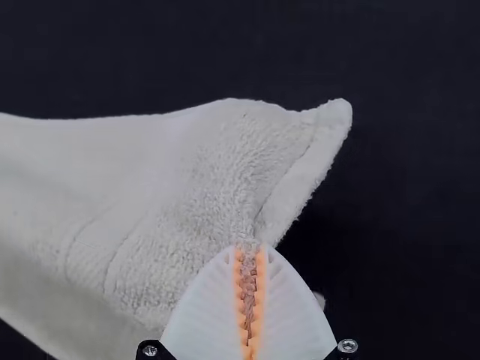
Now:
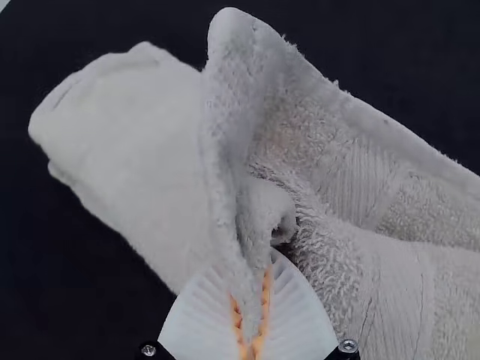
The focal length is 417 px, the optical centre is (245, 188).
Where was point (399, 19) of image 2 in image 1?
[58, 65]
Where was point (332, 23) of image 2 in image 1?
[22, 88]
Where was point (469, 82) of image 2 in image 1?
[91, 87]
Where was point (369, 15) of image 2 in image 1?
[42, 71]
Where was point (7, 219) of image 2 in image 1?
out of view
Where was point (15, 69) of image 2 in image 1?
out of view
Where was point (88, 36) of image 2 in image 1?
out of view
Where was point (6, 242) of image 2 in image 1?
out of view
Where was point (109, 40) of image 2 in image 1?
out of view
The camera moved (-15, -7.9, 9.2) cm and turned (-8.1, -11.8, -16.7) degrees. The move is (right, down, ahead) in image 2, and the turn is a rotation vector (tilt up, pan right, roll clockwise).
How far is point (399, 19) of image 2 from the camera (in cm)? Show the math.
Same point in image 1: (58, 65)
Lens distortion: too large to triangulate
Depth by eye ≈ 22.0 cm
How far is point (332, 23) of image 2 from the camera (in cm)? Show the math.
Same point in image 1: (22, 88)
Lens distortion: too large to triangulate
Depth by eye ≈ 23.4 cm
